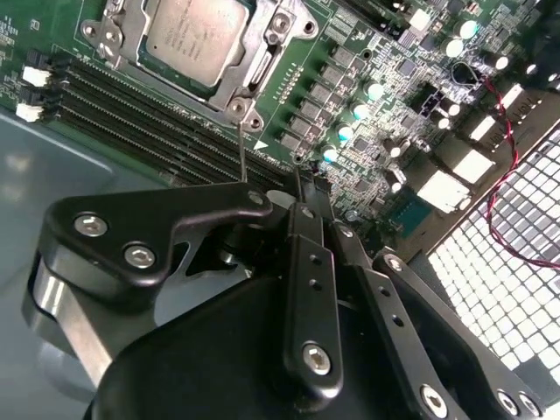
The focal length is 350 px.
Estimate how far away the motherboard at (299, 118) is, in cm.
18.1
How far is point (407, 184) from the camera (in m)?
0.209
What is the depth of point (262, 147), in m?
0.202
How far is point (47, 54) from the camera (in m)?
0.167
